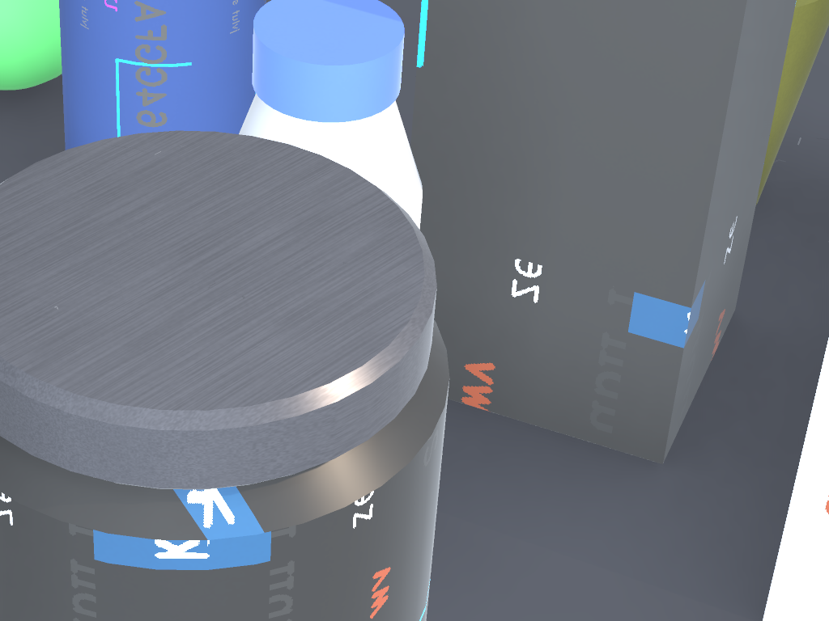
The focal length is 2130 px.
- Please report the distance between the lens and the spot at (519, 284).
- 499 millimetres.
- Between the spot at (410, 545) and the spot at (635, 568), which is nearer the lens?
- The spot at (410, 545).
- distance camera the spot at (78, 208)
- 335 millimetres.
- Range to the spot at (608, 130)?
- 466 millimetres.
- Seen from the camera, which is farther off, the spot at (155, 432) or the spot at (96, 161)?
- The spot at (96, 161).
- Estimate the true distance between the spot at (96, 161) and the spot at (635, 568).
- 192 millimetres.
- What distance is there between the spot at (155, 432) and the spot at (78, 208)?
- 53 millimetres.
